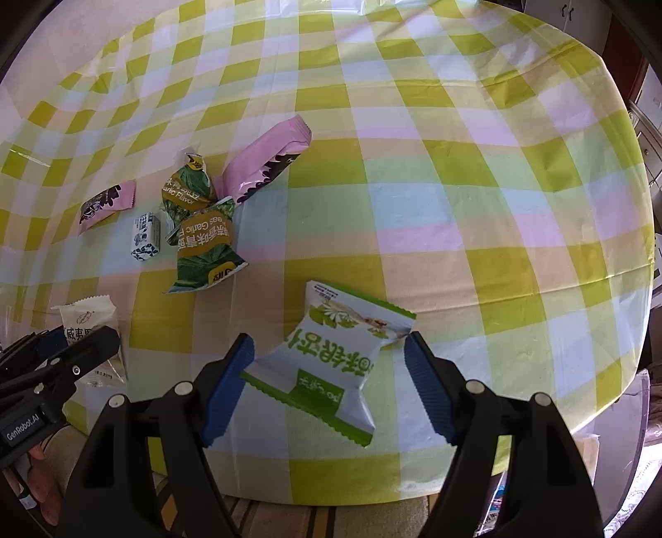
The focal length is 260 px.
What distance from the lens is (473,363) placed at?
0.119m

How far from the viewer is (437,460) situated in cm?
9.9

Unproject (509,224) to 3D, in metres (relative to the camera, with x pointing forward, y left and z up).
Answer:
(0.154, -0.134, 0.036)

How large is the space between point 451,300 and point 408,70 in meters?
0.282

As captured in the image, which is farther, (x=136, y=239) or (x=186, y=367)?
(x=136, y=239)

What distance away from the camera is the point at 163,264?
0.153 metres

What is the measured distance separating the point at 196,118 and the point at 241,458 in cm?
33.1

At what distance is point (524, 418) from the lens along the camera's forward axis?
0.055m

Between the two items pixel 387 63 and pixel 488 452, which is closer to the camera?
pixel 488 452

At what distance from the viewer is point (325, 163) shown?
182 millimetres

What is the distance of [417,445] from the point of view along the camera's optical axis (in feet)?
0.341

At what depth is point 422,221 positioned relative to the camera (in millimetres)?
157

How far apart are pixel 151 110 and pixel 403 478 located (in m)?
0.503

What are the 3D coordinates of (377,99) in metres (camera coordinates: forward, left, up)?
(0.218, -0.049, 0.180)

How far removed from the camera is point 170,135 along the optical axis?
0.224m

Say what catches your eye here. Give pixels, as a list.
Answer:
- white-and-green packet [335,352]

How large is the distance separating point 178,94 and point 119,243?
26.6cm

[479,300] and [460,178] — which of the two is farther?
[460,178]
